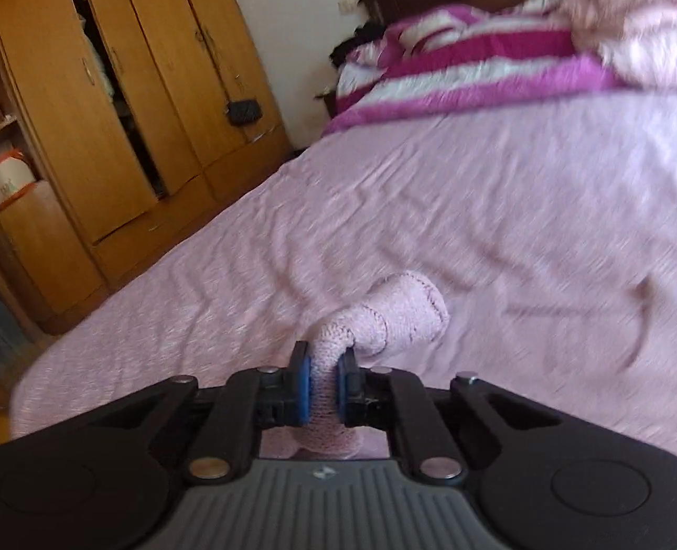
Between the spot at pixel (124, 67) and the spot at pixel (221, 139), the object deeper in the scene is the spot at pixel (221, 139).
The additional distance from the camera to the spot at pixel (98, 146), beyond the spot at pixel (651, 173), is one hundred ten centimetres.
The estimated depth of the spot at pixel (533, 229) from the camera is forty-one centimetres.
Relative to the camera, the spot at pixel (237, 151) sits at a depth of two hundred twenty-seven centimetres.
